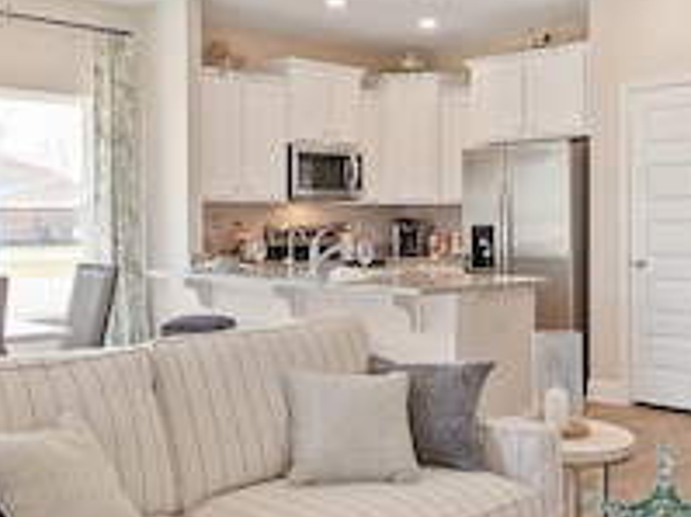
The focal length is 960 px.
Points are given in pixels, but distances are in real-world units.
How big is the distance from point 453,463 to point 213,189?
4.36m

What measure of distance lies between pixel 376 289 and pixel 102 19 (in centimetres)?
315

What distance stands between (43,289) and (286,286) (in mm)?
2054

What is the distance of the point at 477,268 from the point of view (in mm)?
7167

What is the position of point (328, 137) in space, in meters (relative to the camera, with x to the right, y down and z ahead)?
(-0.17, -0.92, 7.53)

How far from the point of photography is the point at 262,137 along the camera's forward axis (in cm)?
712

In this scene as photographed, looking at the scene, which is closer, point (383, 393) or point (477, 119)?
point (383, 393)

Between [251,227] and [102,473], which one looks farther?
[251,227]

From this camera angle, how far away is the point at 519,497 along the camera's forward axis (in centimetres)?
262

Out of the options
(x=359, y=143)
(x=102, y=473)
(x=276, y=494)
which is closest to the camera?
(x=102, y=473)

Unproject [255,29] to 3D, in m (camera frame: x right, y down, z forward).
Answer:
(-0.73, -1.73, 7.47)

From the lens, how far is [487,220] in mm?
7145

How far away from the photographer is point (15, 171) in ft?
19.8

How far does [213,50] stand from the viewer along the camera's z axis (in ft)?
23.2

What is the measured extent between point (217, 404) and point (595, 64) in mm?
4748

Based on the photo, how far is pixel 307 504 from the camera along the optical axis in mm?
2445

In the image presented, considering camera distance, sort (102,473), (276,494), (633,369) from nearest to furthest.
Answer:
1. (102,473)
2. (276,494)
3. (633,369)

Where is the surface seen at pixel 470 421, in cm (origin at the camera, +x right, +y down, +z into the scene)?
(36, 49, 282)

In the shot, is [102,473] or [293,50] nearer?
[102,473]

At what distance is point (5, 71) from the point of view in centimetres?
593

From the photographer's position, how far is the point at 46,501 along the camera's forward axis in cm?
197

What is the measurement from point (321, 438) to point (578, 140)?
468cm

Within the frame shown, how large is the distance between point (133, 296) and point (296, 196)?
158cm
